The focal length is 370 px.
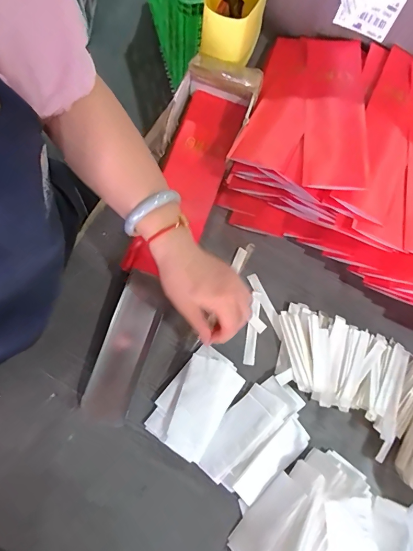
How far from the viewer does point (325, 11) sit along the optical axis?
1.735 ft

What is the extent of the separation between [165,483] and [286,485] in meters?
0.13

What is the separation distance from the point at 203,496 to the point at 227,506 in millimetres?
29

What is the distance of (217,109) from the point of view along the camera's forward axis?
527 mm

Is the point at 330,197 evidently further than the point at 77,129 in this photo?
Yes

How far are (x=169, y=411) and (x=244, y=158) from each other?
0.31m

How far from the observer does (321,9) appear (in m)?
0.53

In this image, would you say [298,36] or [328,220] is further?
[298,36]

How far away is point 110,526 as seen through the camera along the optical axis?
40.1 centimetres

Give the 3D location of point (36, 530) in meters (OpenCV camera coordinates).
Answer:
(-0.179, 0.269, 0.391)

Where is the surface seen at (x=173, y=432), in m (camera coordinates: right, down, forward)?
(-0.037, 0.176, 0.415)

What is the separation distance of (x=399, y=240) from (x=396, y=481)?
0.920 feet

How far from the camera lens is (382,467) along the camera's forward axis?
1.437ft

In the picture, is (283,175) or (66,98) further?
(283,175)

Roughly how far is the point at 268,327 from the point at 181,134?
28.9 cm

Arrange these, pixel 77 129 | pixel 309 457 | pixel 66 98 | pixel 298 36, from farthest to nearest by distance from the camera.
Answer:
pixel 298 36 > pixel 309 457 > pixel 77 129 > pixel 66 98

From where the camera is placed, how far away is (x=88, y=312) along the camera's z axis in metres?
0.46

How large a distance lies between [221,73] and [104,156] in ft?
0.76

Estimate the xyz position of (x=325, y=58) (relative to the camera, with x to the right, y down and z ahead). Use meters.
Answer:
(0.173, -0.316, 0.537)

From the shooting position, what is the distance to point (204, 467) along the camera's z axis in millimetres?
416

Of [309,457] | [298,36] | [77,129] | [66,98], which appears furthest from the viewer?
[298,36]

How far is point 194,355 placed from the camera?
0.44 meters

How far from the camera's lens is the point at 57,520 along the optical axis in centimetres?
39.8
